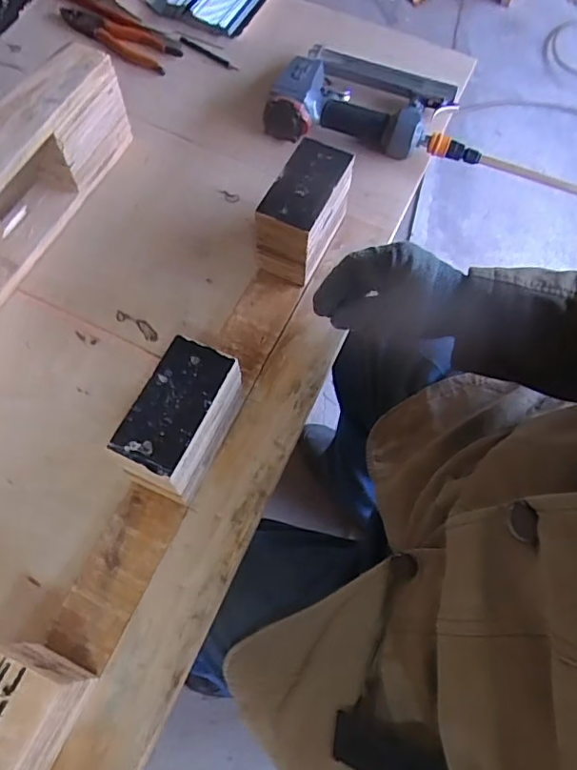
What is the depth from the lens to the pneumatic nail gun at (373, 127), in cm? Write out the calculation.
Edges: (271, 89), (432, 137)
Real size across the view: about 22.0 cm
Size in pixels = sqrt((432 - 271)^2 + (137 - 89)^2) = 168 px
Focal length: about 540 px
Depth = focal length * real size / size in pixels = 540 * 22.0 / 168 = 70.7 cm
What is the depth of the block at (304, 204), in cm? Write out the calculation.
Edges: (336, 147), (267, 273)
Real size across the view: about 15.7 cm
Size in pixels = sqrt((336 - 267)^2 + (273 - 147)^2) = 144 px
Depth = focal length * real size / size in pixels = 540 * 15.7 / 144 = 58.9 cm
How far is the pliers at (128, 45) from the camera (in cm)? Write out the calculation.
Edges: (60, 9), (180, 56)
Real size across the view: about 18.0 cm
Size in pixels = sqrt((180 - 60)^2 + (56 - 9)^2) = 129 px
Depth = focal length * real size / size in pixels = 540 * 18.0 / 129 = 75.3 cm
